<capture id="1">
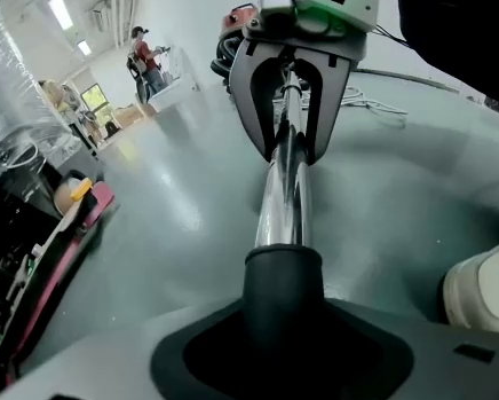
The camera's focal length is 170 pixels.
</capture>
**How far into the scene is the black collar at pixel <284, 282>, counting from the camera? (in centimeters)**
7.4

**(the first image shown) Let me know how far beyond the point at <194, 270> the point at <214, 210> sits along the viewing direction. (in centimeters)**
6.7

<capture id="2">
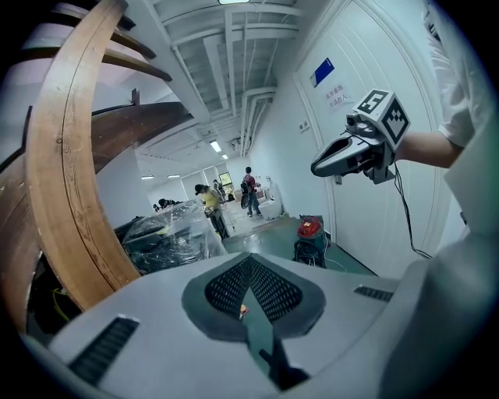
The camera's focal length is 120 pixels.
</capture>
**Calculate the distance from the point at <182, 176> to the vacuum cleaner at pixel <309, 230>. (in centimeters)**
501.5

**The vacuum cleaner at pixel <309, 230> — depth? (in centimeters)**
117.9

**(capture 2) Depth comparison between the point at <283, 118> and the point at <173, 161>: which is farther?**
point at <173, 161>

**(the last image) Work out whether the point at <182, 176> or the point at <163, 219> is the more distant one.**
point at <182, 176>

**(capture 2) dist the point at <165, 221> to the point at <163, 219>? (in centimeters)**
3.8

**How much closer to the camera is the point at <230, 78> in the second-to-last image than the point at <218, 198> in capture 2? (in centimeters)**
287.8

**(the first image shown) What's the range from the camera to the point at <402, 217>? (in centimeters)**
16.6

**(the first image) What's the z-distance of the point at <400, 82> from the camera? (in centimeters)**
52.9

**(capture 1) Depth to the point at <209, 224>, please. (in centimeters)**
26.6

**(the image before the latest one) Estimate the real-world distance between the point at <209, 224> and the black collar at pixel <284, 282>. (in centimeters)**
20.7

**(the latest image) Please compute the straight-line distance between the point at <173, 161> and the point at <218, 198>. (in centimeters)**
270.9

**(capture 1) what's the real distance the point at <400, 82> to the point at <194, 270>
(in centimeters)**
102.4

